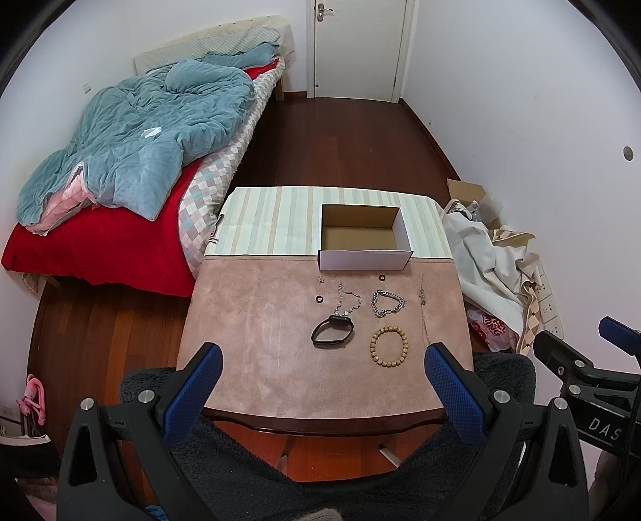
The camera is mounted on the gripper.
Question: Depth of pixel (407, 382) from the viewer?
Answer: 39.0 cm

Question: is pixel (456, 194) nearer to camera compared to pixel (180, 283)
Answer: no

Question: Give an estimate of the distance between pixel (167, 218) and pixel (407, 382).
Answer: 65.4 cm

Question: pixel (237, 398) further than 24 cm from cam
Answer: yes

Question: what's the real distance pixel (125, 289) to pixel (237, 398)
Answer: 101.1 cm

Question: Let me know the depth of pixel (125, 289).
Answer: 92.8 cm

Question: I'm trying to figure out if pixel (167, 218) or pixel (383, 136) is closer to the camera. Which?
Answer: pixel (167, 218)

